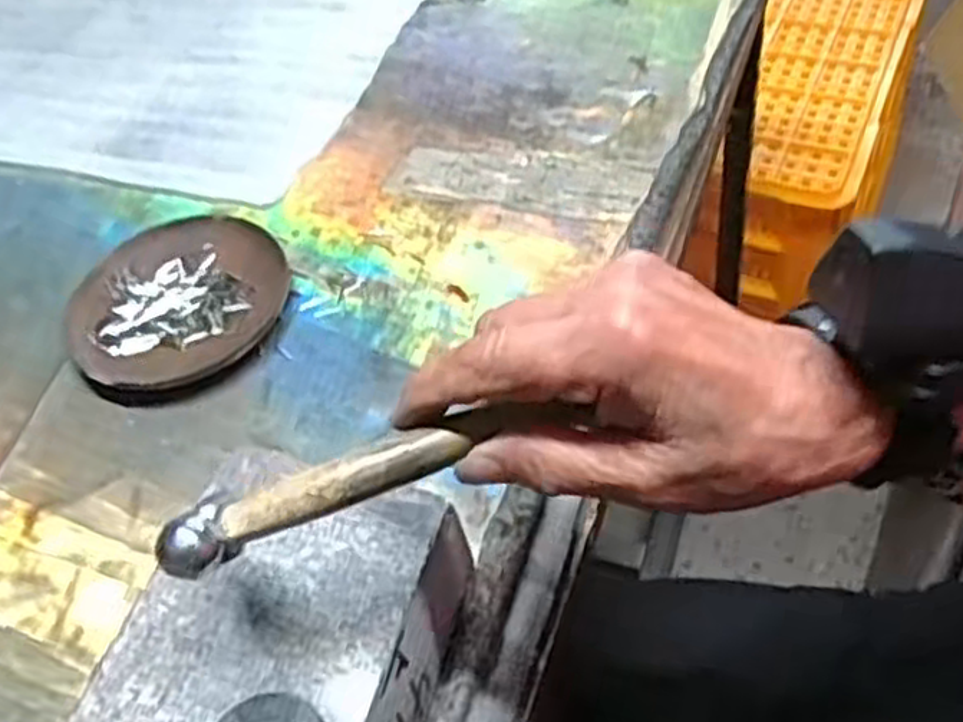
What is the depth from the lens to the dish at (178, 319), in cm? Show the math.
Edges: (66, 309), (285, 308)
Actual size across the view: about 11.6 cm
Apparent size = sqrt((285 - 66)^2 + (309 - 308)^2) = 219 px
Focal length: about 970 px
Distance from the camera = focal length * actual size / apparent size = 970 * 11.6 / 219 = 51.4 cm
